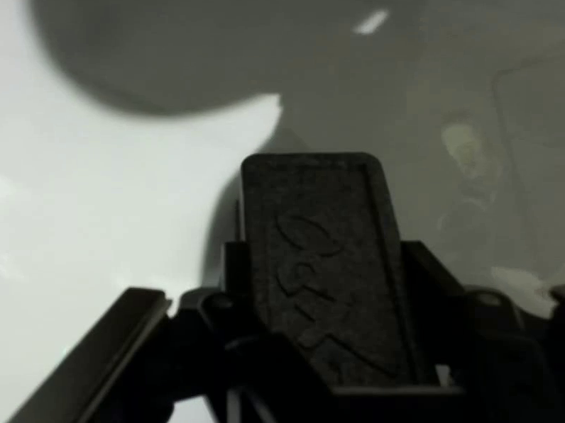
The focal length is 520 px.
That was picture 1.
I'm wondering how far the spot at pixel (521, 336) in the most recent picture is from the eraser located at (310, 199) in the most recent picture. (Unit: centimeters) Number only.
7.3
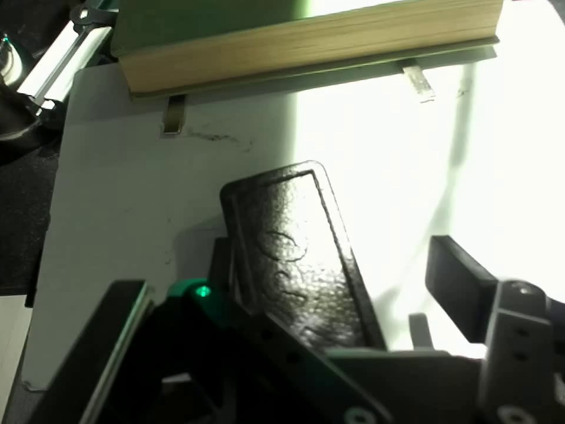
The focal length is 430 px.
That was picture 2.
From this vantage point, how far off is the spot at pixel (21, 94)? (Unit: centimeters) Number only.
28.9
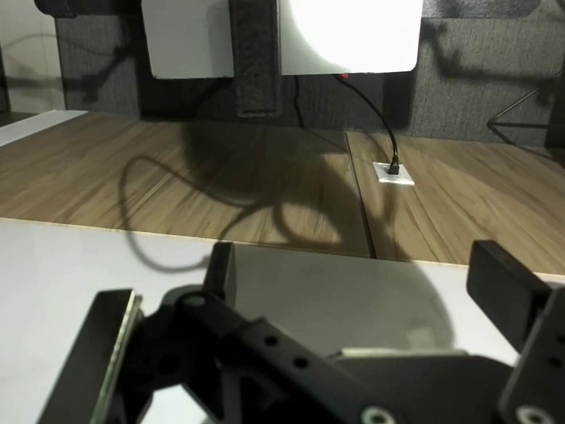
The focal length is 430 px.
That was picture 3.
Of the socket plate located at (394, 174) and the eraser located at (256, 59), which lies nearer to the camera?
eraser
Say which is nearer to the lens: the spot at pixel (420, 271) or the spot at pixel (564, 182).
spot at pixel (420, 271)
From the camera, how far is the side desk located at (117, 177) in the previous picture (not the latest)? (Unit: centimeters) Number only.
24.3
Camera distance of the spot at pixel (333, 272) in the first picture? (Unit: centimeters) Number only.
15.0
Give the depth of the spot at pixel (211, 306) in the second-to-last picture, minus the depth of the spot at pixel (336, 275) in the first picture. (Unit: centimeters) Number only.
-3.9
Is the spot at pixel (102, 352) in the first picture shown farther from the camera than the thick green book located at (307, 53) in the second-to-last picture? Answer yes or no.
no
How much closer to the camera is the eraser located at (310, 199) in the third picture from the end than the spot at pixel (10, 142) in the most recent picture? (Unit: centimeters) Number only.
98.3
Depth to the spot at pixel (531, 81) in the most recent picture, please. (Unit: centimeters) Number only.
141.0
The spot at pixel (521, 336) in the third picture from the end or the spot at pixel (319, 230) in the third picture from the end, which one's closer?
spot at pixel (521, 336) in the third picture from the end
